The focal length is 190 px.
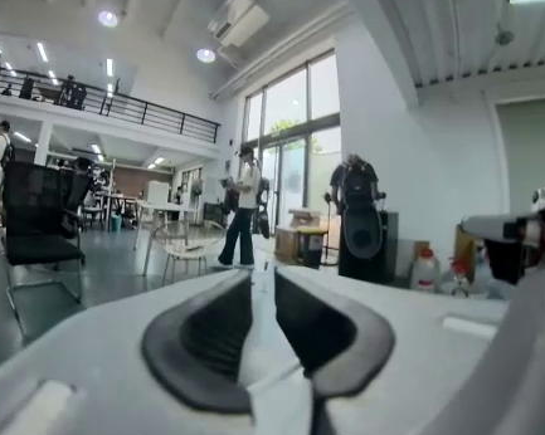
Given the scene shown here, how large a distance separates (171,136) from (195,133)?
2.811 feet

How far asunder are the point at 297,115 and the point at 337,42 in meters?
1.823

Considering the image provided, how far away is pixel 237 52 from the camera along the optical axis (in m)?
4.122

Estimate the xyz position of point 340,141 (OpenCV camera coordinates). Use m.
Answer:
(1.303, -1.381, 3.276)

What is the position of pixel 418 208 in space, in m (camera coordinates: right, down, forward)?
(1.953, -0.042, 2.257)

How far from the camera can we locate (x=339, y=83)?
2844 millimetres

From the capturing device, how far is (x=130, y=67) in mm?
3574

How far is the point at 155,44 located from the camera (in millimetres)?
3547

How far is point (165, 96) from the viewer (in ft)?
14.300

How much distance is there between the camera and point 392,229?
2027 mm

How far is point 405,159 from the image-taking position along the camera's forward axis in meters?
2.309

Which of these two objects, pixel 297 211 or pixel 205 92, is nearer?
pixel 297 211

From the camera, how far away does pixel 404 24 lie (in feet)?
3.295

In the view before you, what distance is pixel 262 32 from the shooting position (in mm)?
3478

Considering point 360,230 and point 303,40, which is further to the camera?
point 303,40

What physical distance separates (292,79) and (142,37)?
15.764 feet

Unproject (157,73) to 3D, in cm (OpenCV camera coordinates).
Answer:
(-343.8, -417.8, 398.9)

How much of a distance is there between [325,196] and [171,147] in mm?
4431

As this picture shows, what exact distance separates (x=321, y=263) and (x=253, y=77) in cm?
490.6

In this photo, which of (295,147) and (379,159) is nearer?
(379,159)

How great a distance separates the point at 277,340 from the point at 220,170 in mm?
5147
